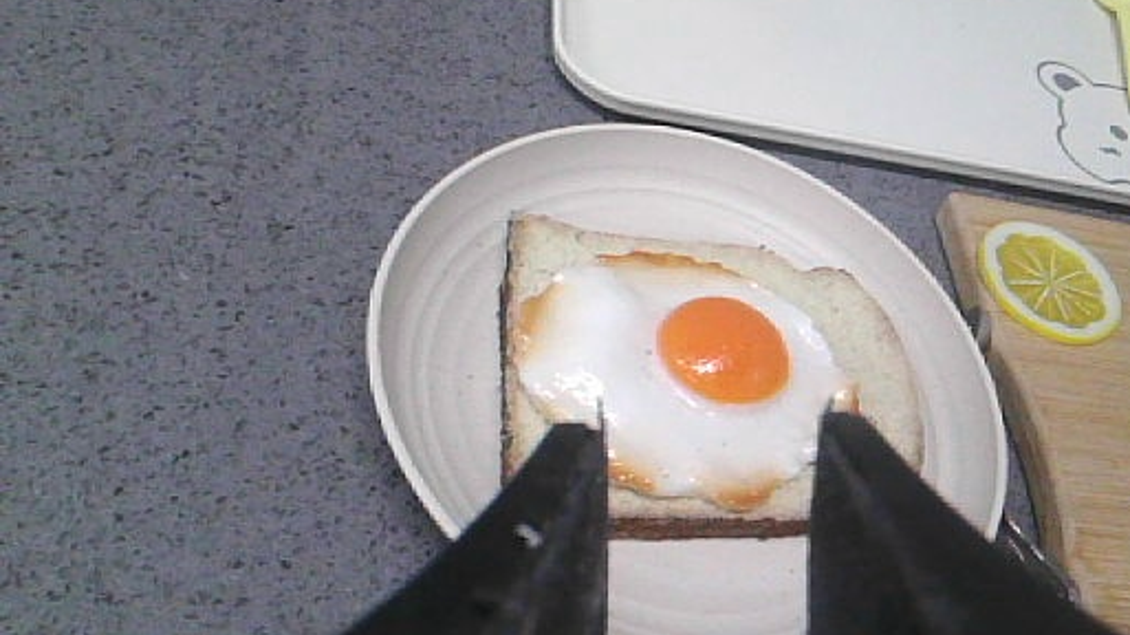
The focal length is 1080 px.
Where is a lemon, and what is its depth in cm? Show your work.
Pixel: (1045, 278)
Edges: (980, 244), (1119, 321)
Span in pixels = √((1119 - 980)² + (321 - 244)²) = 159 px
True span ≈ 5.9 cm
Depth = focal length × true span / span in pixels = 1080 × 5.9 / 159 = 40.1 cm
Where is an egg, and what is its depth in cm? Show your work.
Pixel: (708, 373)
Edges: (571, 267), (794, 477)
Span in pixels = √((794 - 571)² + (477 - 267)²) = 306 px
True span ≈ 9.2 cm
Depth = focal length × true span / span in pixels = 1080 × 9.2 / 306 = 32.5 cm
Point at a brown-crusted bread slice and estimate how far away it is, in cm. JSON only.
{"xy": [545, 245], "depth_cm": 34.1}
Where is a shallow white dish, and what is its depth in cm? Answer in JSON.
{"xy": [716, 605], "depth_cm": 29.8}
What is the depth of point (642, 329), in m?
0.324
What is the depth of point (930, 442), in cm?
34.8
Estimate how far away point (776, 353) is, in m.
0.331
